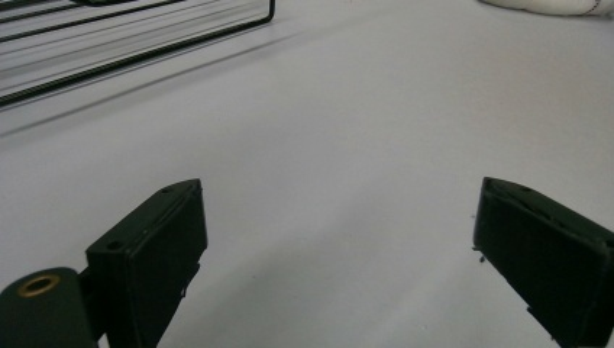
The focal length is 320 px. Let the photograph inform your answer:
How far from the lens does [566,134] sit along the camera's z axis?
0.21m

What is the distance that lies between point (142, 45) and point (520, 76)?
0.934 feet

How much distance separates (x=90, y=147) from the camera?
165mm

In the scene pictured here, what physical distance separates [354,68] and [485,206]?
0.17m

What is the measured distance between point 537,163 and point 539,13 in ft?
0.72

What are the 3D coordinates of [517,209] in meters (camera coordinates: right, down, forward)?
(0.050, 0.008, 0.075)

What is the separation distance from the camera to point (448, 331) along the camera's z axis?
0.13 m

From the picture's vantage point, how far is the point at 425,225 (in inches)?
6.13

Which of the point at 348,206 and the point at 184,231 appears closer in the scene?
the point at 184,231

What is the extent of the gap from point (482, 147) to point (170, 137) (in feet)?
0.61

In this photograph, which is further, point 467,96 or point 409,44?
point 409,44

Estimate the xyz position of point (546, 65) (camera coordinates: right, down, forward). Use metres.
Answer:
(0.197, -0.089, 0.256)

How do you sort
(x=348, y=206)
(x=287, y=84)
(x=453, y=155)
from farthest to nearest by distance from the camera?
(x=287, y=84)
(x=453, y=155)
(x=348, y=206)

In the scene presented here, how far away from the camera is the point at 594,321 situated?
0.06 metres

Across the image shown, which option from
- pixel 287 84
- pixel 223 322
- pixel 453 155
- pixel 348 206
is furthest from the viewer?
pixel 287 84

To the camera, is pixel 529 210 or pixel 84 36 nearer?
pixel 529 210

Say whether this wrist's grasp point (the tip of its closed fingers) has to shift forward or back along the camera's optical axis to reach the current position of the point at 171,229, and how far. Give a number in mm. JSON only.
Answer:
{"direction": "back", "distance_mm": 40}

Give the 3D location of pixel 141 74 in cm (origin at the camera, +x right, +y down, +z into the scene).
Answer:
(-10.8, -6.5, 20.3)

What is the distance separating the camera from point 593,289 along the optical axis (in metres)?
0.06

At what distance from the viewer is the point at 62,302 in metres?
0.05

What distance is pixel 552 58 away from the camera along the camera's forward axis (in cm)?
26.3

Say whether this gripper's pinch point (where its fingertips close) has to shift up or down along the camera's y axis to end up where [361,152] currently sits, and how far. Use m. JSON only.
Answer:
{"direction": "up", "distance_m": 0.020}

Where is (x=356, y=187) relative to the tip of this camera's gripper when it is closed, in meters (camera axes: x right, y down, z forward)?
(0.016, 0.000, 0.052)

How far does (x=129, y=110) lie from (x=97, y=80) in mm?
38

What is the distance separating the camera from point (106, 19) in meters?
0.24

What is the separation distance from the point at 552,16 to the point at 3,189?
45.4 centimetres

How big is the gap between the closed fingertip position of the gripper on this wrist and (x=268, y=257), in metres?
0.05
